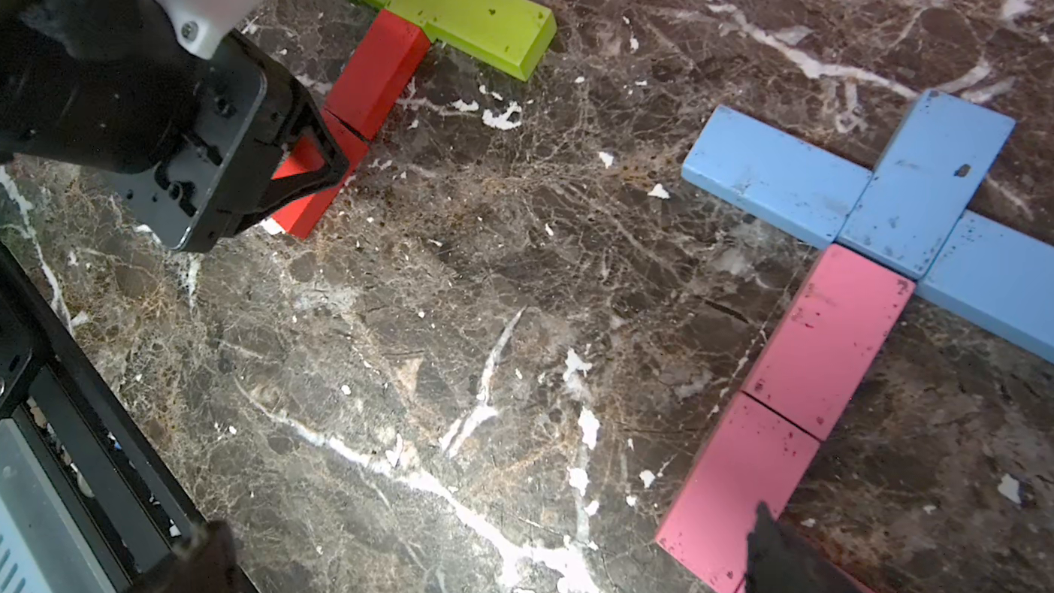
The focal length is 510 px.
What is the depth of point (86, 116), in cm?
14.7
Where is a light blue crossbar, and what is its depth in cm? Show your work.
Pixel: (928, 185)
Opposite edges: (917, 278), (997, 115)
Size in the image = sqrt((997 - 917)^2 + (278 - 115)^2) = 182 px
Actual size ≈ 6.1 cm
Depth = focal length * actual size / size in the image = 510 * 6.1 / 182 = 17.1 cm
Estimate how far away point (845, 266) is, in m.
0.182
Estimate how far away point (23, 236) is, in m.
0.363
